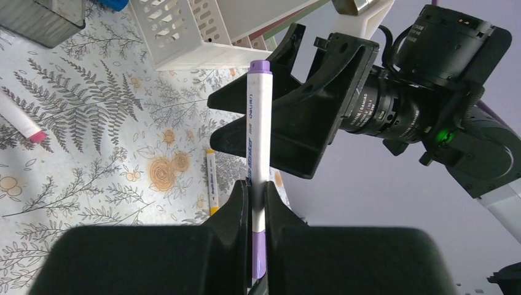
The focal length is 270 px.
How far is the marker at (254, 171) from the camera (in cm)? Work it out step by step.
True span ≈ 1.2 cm
Edge pixels: (247, 171), (269, 172)
Span in the image = √((269 - 247)² + (172 - 171)²) = 22 px
Distance from the camera = focal length · true span / span in the image = 270 · 1.2 / 22 = 14.7 cm
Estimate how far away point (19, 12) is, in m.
0.209
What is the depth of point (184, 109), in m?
0.411
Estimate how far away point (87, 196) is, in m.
0.251
